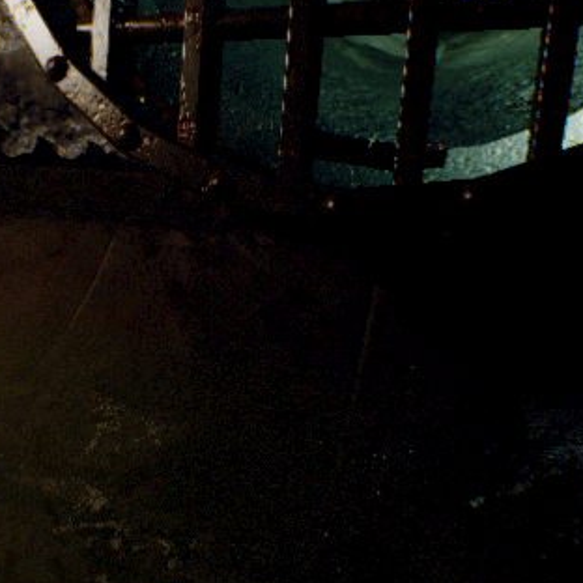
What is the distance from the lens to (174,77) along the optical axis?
2524 millimetres

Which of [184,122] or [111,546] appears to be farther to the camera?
[111,546]

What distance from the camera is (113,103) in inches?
64.6

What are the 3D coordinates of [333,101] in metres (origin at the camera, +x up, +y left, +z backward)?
(1.07, -0.21, -3.39)

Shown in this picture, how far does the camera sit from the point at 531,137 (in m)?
1.48

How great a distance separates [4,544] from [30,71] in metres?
2.15

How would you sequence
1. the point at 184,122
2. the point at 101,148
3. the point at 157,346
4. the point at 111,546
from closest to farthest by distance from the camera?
the point at 184,122 → the point at 111,546 → the point at 157,346 → the point at 101,148

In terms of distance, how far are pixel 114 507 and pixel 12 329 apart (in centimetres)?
114

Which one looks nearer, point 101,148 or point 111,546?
point 111,546

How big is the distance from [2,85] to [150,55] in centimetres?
96

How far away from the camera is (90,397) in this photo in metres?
2.22

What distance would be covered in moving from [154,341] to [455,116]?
1953 mm

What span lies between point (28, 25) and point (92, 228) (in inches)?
50.3

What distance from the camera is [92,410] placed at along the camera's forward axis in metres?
2.16

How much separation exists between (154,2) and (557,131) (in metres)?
2.00

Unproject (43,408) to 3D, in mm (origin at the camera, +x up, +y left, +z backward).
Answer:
(-440, 947, -2172)

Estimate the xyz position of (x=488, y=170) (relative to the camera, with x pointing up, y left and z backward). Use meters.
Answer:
(0.45, -0.71, -2.32)

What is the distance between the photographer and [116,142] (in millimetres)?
1651

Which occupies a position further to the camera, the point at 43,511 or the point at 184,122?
the point at 43,511

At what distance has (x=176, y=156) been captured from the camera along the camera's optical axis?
1.61 m

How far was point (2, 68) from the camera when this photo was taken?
2800 mm

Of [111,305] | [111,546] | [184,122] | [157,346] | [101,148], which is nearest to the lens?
[184,122]

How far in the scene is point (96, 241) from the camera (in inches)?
110
